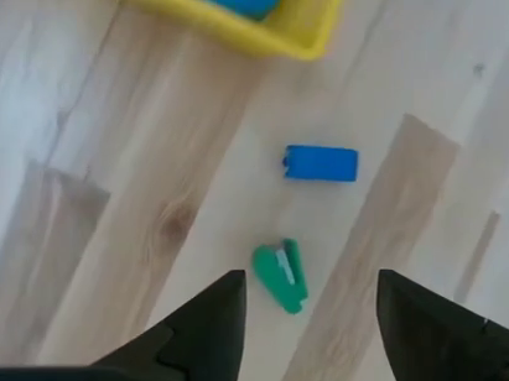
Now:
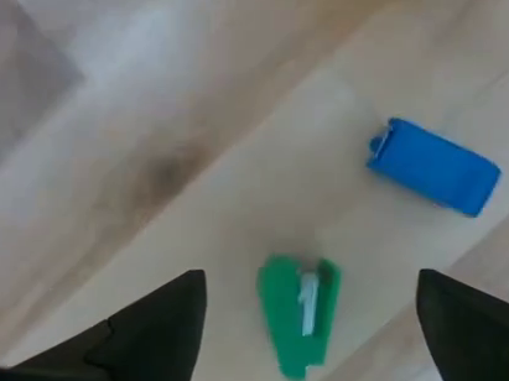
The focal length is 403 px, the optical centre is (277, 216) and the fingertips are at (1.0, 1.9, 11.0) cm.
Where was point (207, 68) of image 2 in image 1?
[175, 159]
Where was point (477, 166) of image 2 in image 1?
[343, 154]
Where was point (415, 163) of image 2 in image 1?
[310, 166]
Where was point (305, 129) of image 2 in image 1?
[243, 169]
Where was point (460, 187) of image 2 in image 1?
[339, 169]
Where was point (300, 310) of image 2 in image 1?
[282, 271]
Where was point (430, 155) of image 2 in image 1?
[316, 159]
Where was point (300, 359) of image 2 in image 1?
[294, 299]
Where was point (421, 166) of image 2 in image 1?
[314, 166]
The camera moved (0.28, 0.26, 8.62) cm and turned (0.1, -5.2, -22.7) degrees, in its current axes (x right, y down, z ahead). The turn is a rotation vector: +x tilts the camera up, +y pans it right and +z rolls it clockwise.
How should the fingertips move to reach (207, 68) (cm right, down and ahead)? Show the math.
Match in image 1: (175, 159)
Lens distortion: small
With the camera's turn undone = (175, 159) rotated by (-0.1, 5.2, 22.7) degrees = (241, 133)
Parallax in y = 133 - 68 = 65 px
Pixels from centre = 133 - 216 = -83 px
Depth = (focal length * move down - pixels from centre * move ahead) / parallax = (403 * 0.26 - (-83) * 8.62) / 65 = (104.78 - (-715.46)) / 65 = 820.24 / 65 = 12.6 cm
Right of the camera = (x - centre x) * depth / focal length = (207 - 277) * 12.6 / 403 = -2.2 cm
Down from the camera = (y - centre y) * depth / focal length = (68 - 216) * 12.6 / 403 = -4.6 cm
From the fingertips = (right, down, depth) - fingertips = (-2.2, -4.6, 12.6) - (1.0, 1.9, 11.0) = (-3.2, -6.5, 1.6) cm
Between the fingers? no
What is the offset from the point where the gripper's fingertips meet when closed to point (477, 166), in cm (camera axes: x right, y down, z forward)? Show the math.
Match in image 1: (343, 154)
Lens distortion: small
With the camera's turn undone = (343, 154) rotated by (-0.1, 5.2, 22.7) degrees = (400, 192)
Parallax in x = 400 - 477 = -77 px
Pixels from centre = 400 - 277 = 123 px
Depth = (focal length * move right - pixels from centre * move ahead) / parallax = (403 * 0.28 - 123 * 8.62) / (-77) = (112.84 - 1060.26) / (-77) = -947.42 / (-77) = 12.3 cm
Right of the camera = (x - centre x) * depth / focal length = (477 - 277) * 12.3 / 403 = 6.1 cm
Down from the camera = (y - centre y) * depth / focal length = (166 - 216) * 12.3 / 403 = -1.5 cm
From the fingertips = (right, down, depth) - fingertips = (6.1, -1.5, 12.3) - (1.0, 1.9, 11.0) = (5.1, -3.4, 1.3) cm
Between the fingers? no
